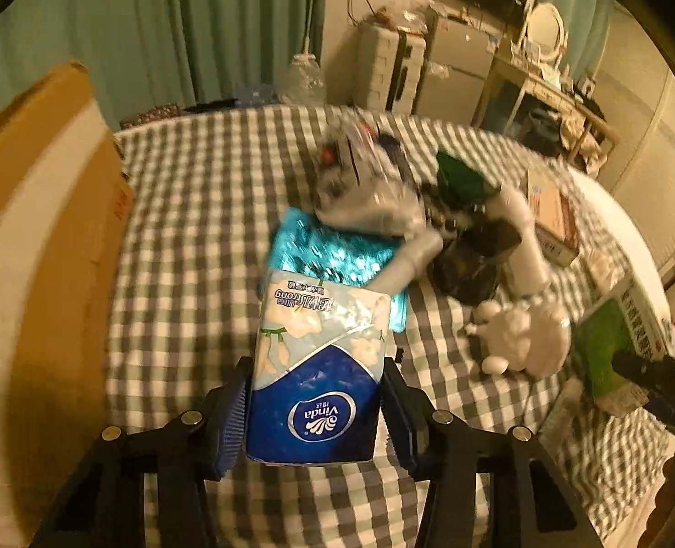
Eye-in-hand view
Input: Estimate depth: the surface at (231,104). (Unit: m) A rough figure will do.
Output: 1.57 m.
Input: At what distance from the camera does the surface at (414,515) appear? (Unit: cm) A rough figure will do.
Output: 11 cm.
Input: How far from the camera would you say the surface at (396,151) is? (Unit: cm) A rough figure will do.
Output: 22 cm.
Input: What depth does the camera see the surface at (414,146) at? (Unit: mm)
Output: 281 mm.
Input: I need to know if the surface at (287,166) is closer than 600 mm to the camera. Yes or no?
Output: Yes.
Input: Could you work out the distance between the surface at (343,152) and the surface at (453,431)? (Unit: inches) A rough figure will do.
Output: 7 in.
